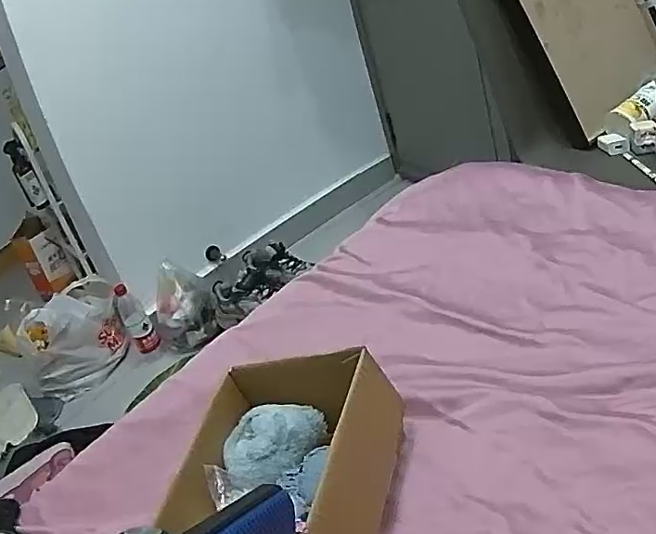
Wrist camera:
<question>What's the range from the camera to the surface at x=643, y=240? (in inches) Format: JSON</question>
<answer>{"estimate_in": 28.7}</answer>
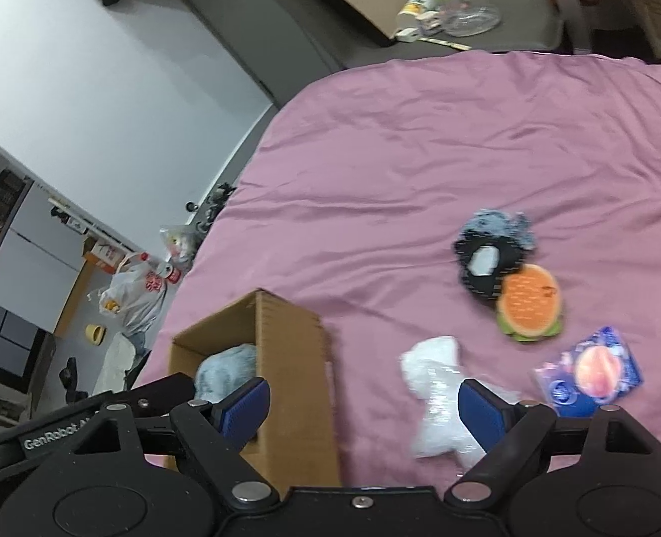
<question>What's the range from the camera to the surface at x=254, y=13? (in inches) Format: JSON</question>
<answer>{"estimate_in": 46.8}</answer>
